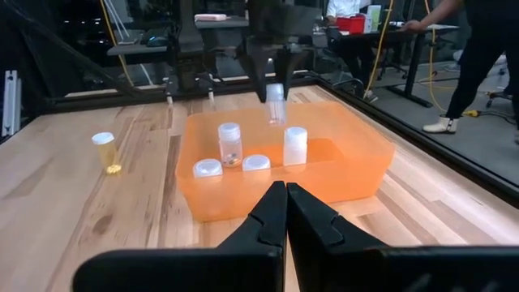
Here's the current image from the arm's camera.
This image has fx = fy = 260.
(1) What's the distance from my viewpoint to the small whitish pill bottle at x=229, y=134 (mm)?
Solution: 366 mm
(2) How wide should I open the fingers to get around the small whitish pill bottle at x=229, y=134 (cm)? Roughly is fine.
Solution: 3 cm
